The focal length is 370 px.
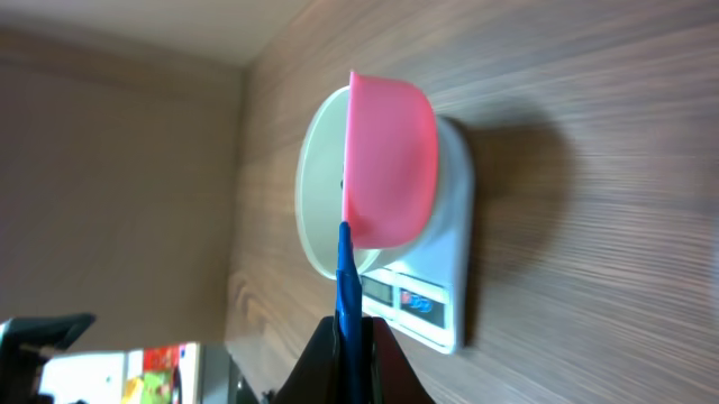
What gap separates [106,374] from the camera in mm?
1875

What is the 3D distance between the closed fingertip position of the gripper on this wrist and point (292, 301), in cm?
57.9

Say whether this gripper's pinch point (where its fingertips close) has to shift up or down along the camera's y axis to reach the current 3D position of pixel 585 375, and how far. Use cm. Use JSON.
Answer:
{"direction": "down", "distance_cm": 7.9}

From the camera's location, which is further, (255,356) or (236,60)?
(236,60)

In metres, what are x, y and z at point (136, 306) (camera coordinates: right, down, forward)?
(-0.564, 0.272, 0.929)

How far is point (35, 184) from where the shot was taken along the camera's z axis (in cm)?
81.4

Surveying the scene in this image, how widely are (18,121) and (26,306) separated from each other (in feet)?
1.365

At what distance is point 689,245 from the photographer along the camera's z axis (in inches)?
7.72

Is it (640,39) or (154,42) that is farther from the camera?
(154,42)

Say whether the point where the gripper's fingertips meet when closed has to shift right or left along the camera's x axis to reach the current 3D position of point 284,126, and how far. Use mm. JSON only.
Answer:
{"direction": "left", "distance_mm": 140}

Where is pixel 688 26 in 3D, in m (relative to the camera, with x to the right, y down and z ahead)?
(0.185, -0.098, 0.202)

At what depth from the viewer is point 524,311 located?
27.5 centimetres

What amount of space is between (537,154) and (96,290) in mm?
1014

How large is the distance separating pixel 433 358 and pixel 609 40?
29.6 centimetres

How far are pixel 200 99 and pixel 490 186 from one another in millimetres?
890

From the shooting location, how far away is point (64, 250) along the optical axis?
2.774 ft

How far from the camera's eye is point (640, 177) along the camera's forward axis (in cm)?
21.6

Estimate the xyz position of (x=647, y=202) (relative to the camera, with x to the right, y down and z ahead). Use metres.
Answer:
(0.172, 0.001, 0.213)

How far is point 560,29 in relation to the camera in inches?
10.32

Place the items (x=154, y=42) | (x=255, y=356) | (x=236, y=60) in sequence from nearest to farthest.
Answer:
(x=255, y=356) → (x=154, y=42) → (x=236, y=60)

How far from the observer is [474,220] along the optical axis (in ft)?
1.043

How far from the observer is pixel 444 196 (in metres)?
0.308

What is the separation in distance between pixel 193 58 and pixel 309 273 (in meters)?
0.709

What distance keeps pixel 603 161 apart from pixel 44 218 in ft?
3.462

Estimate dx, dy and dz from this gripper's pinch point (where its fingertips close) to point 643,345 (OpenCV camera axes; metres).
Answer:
(0.169, 0.049, 0.116)

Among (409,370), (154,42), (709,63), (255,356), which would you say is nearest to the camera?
(409,370)
